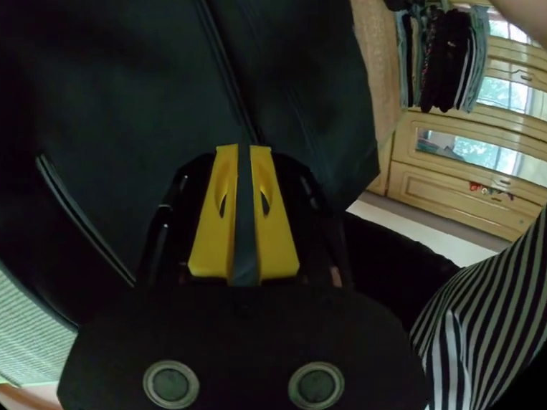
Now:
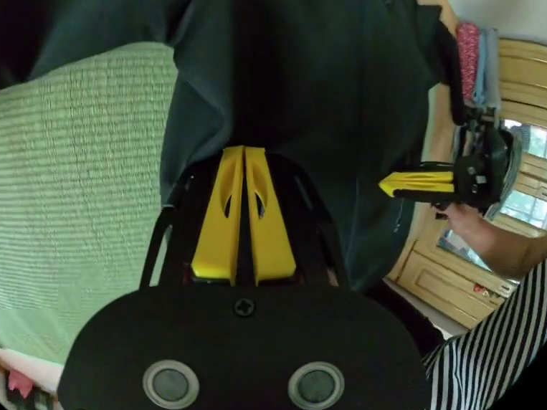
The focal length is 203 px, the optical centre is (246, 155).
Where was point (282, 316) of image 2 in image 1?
on the gripper
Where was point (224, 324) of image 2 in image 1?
on the gripper
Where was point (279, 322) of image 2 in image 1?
on the gripper
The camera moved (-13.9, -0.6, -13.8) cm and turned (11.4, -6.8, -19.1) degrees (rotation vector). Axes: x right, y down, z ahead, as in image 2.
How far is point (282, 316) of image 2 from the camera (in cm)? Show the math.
Same point in image 1: it moves with the camera, so can't triangulate
Depth: about 4.4 cm
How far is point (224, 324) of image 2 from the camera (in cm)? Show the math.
Same point in image 1: it moves with the camera, so can't triangulate
Depth: about 4.2 cm
